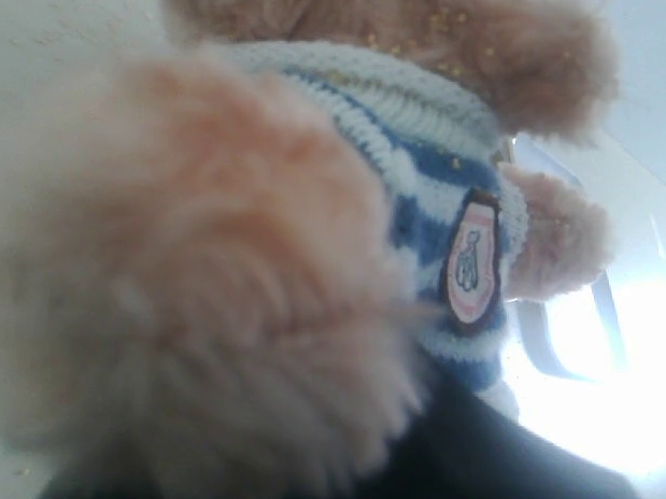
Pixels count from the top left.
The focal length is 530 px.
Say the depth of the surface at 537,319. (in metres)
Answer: 0.50 m
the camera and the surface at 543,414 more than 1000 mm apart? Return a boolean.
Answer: false
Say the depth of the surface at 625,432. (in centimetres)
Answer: 57 cm
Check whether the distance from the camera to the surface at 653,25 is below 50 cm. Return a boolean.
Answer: false
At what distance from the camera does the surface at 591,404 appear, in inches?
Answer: 21 in
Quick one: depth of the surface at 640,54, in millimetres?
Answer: 865 mm
